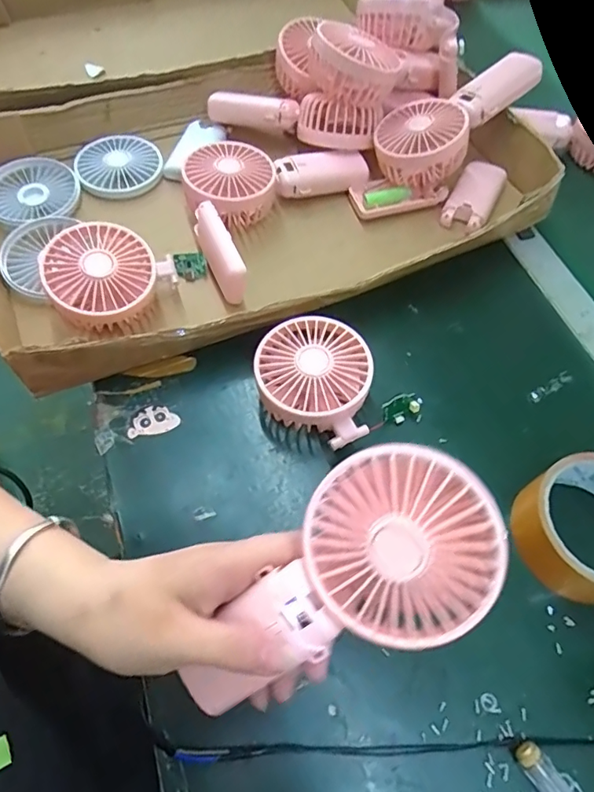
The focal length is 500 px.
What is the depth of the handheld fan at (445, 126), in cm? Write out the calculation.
Opposite edges: (390, 182), (519, 52)
Physical span ≈ 18.5 cm
Apparent span = √((519 − 390)² + (182 − 52)²) = 183 px
Distance from the camera = focal length × physical span / apparent span = 500 × 18.5 / 183 = 50.5 cm
